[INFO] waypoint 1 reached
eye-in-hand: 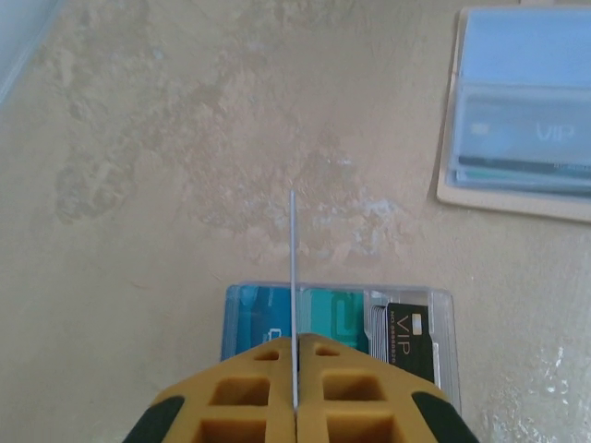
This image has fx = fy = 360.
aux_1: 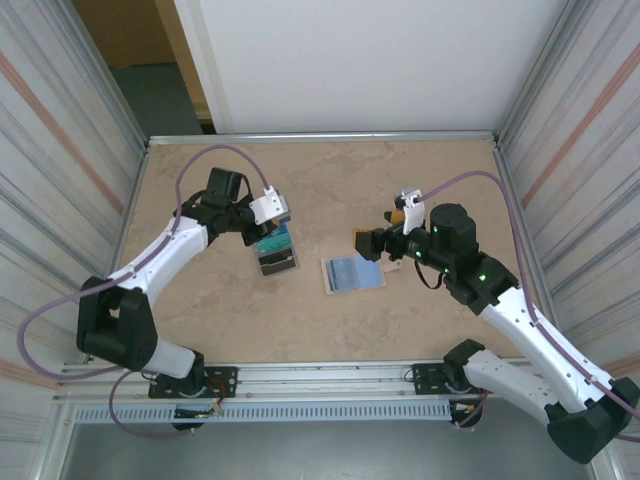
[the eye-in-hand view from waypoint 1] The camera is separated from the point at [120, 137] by 324 mm.
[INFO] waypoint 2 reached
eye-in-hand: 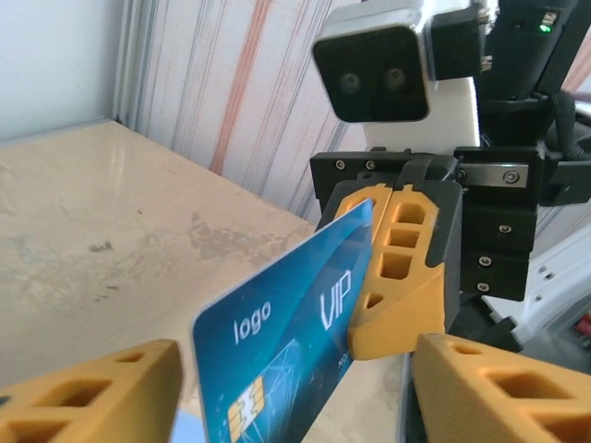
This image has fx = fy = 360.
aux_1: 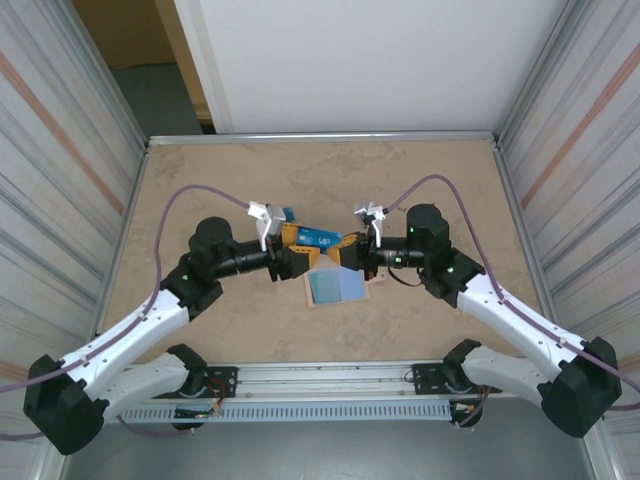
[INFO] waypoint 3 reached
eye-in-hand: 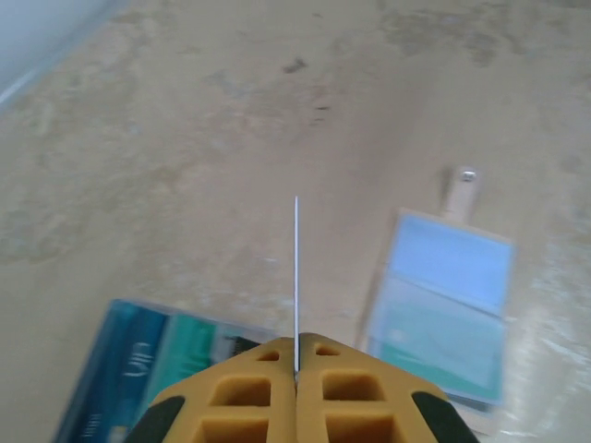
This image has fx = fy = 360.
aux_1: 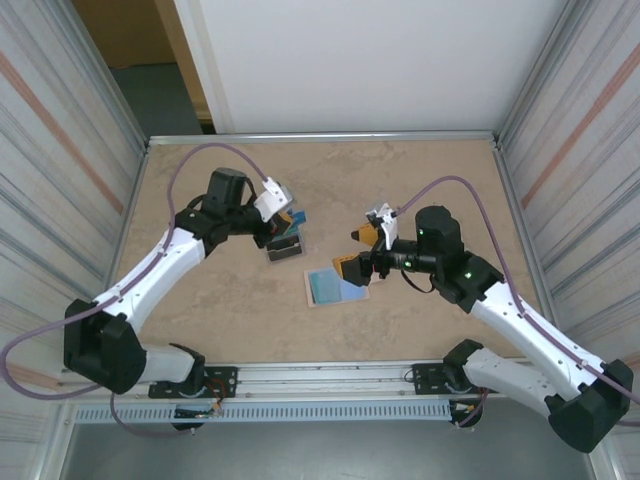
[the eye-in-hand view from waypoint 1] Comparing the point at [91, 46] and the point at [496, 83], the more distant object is the point at [91, 46].
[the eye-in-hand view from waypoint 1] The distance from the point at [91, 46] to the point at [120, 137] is 123 mm.
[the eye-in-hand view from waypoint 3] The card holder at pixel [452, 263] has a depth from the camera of 305 mm.
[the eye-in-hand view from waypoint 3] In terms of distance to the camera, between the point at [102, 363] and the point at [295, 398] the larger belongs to the point at [102, 363].
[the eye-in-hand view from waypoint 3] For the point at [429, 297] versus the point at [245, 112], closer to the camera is the point at [429, 297].
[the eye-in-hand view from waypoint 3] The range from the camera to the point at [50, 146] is 385 mm.
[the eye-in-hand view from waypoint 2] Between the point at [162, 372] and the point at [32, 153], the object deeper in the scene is the point at [32, 153].
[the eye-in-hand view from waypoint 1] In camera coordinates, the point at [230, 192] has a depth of 282 mm.
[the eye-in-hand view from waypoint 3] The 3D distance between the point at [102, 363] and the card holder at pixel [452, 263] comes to 272 mm.
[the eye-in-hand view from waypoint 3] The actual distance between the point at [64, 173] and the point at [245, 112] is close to 199 mm.
